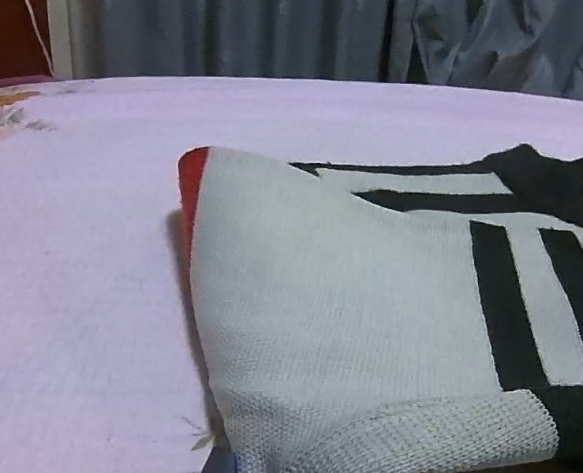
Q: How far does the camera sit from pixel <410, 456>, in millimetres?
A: Around 119 mm
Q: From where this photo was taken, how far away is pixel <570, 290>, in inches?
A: Around 8.9 in
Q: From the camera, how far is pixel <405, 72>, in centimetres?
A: Around 147.8 cm
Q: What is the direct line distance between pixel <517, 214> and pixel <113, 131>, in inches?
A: Around 10.1 in
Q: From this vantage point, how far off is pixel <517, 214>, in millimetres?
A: Around 294 mm
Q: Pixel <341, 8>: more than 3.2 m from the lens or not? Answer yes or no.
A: No
